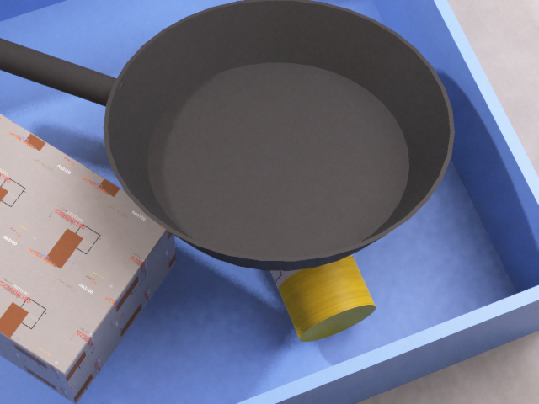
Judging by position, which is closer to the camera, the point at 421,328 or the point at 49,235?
the point at 49,235

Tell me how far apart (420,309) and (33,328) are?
0.29 metres

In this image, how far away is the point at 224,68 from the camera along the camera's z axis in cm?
96.4

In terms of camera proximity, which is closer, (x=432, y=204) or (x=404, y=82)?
(x=404, y=82)

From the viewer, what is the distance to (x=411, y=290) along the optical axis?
97.1cm

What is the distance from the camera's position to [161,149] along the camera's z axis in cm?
91.7

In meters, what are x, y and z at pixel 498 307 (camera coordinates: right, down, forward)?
(0.151, 0.070, 0.847)

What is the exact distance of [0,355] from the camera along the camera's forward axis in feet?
3.07

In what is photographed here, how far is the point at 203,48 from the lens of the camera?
95.2 centimetres

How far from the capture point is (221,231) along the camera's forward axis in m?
0.87

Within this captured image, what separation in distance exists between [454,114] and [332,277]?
0.17 m

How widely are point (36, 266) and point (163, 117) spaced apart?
14.9 cm

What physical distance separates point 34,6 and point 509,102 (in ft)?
1.28

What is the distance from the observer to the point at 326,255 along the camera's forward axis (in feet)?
2.66

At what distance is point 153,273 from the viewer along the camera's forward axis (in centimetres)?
91.9

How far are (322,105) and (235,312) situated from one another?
0.17 meters

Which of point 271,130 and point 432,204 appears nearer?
point 271,130

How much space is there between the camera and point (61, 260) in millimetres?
868

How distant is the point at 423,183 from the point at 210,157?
6.02 inches

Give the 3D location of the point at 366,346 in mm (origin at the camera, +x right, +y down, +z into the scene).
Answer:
(72, 107, 954)

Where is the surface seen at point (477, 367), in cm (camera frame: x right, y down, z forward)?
(15.5, 12.3, 95.6)
